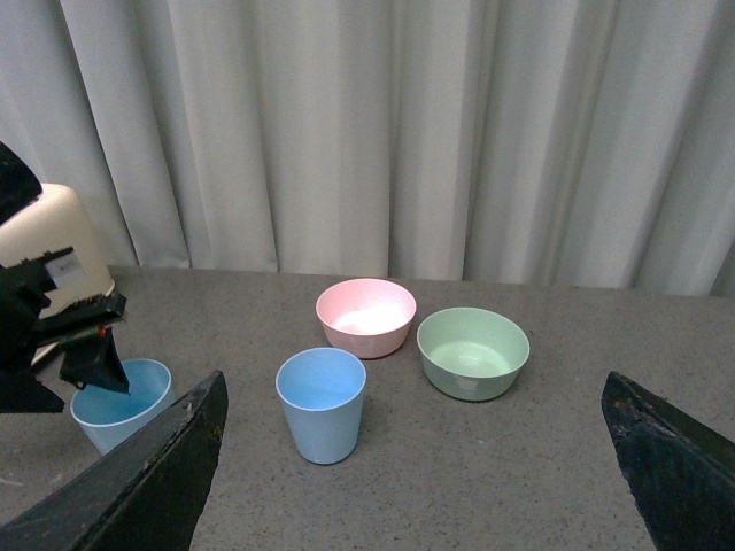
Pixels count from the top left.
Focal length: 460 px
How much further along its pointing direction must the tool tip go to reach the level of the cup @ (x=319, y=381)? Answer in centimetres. 24.9 centimetres
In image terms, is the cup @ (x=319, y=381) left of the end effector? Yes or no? yes
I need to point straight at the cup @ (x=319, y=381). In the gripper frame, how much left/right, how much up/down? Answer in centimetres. 5.4 centimetres to the left; 22.7 centimetres down
